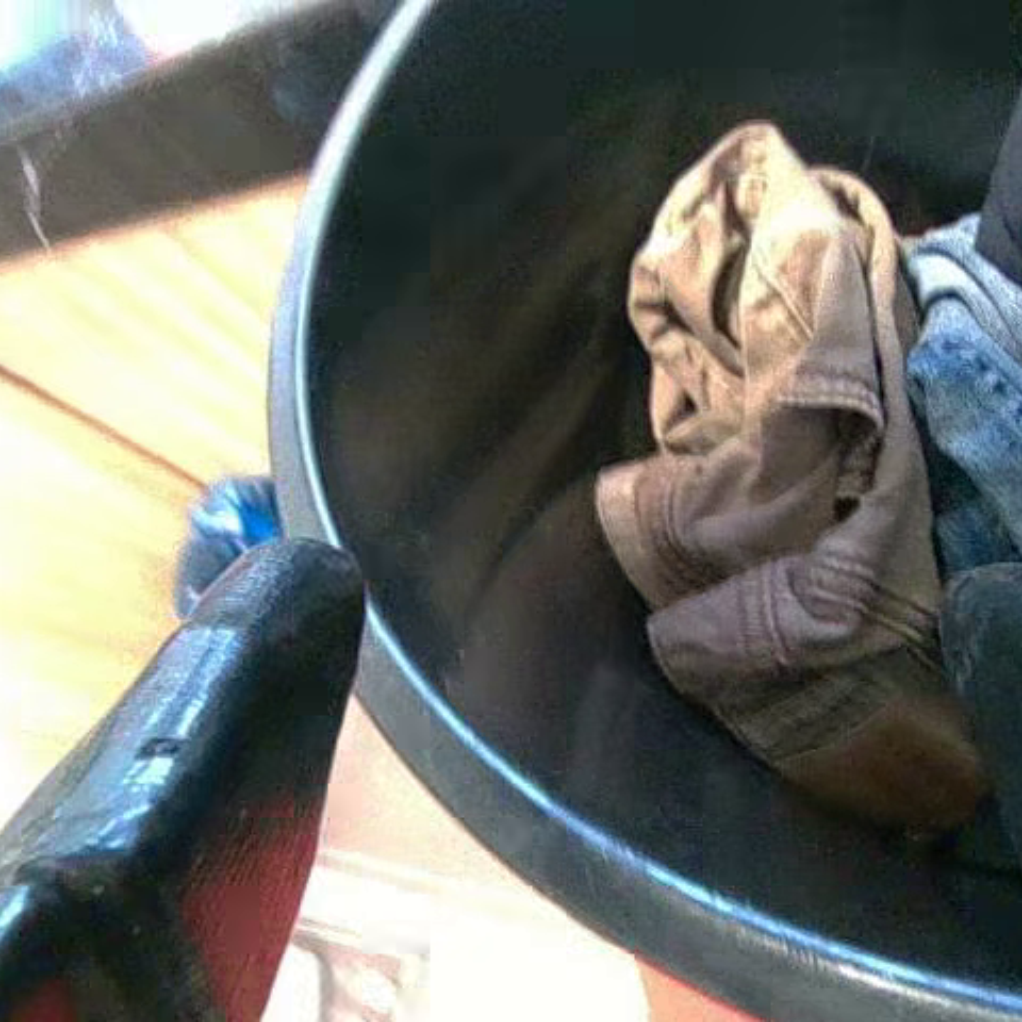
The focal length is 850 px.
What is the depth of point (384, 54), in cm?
20.4
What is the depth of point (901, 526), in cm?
22.6
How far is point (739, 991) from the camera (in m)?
0.10
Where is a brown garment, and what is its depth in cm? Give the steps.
Position in the image: (771, 537)
Opposite edges: (716, 144), (813, 793)
Apparent span = √((813 − 716)² + (793 − 144)²) = 656 px
Real span ≈ 20.0 cm
Distance = focal length × real span / apparent span = 850 × 20.0 / 656 = 25.9 cm
